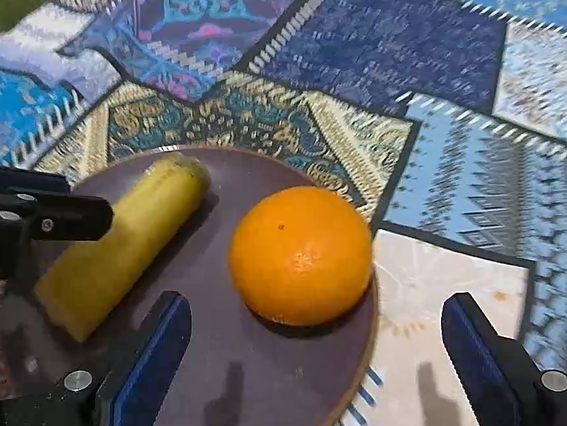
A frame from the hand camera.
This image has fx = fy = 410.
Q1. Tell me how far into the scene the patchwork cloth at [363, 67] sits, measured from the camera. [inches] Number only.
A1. 12.9

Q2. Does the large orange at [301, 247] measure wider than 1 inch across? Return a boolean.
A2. true

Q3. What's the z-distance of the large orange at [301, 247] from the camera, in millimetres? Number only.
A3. 159

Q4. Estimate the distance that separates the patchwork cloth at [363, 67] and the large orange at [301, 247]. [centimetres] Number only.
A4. 21.7

